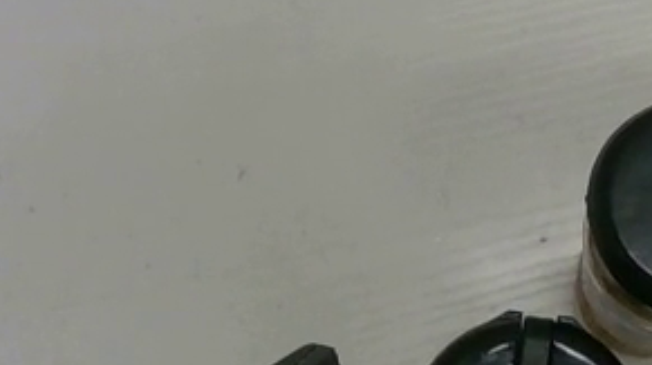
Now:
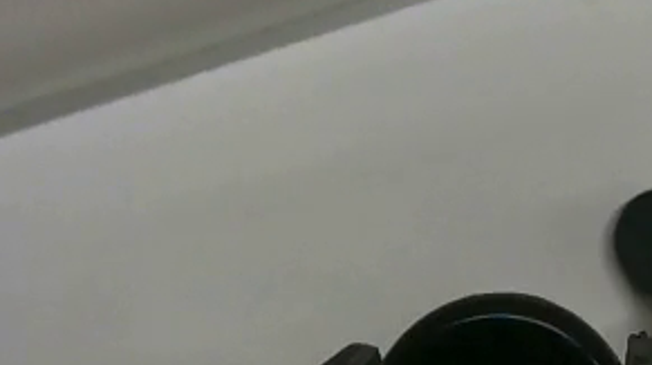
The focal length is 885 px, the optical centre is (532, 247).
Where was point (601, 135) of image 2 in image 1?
out of view
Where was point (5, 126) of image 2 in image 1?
out of view
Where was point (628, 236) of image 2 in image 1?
[603, 202]
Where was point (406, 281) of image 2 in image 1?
[187, 197]
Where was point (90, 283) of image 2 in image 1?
out of view
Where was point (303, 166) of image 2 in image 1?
out of view
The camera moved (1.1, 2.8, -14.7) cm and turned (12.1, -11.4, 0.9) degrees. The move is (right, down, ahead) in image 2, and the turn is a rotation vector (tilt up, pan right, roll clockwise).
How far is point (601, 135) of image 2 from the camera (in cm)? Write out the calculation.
In image 1: out of view, so can't triangulate
Depth ~ 43.5 cm
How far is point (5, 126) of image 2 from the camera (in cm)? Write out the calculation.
In image 1: out of view, so can't triangulate
Depth ~ 52.3 cm
